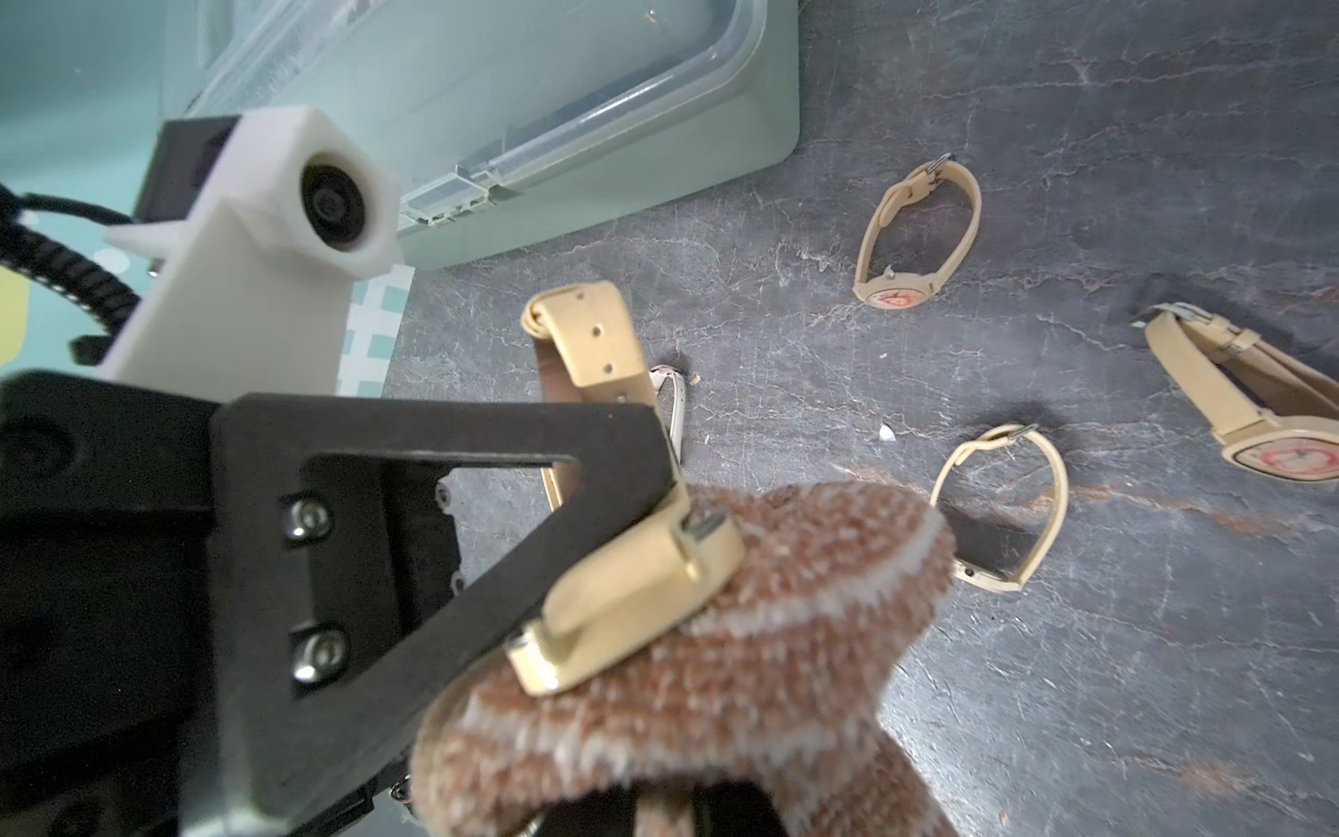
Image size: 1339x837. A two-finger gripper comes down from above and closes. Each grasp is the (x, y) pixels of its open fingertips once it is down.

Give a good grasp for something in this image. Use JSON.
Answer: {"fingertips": [[851, 232], [1000, 243]]}

